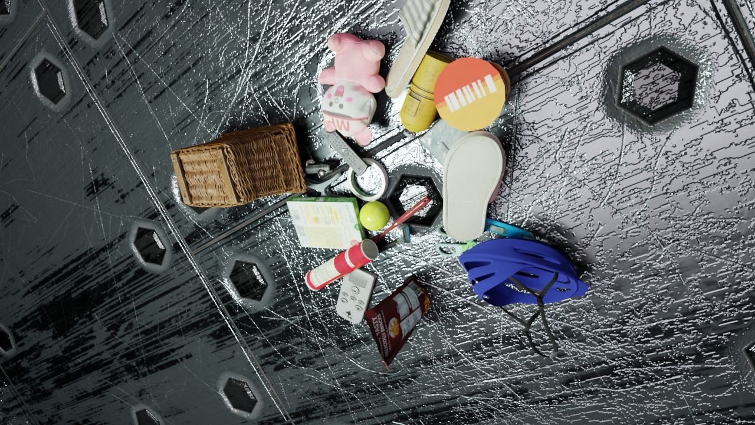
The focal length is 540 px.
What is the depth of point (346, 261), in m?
1.235
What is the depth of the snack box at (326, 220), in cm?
124.8
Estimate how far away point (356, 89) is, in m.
1.058
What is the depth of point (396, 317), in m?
1.126
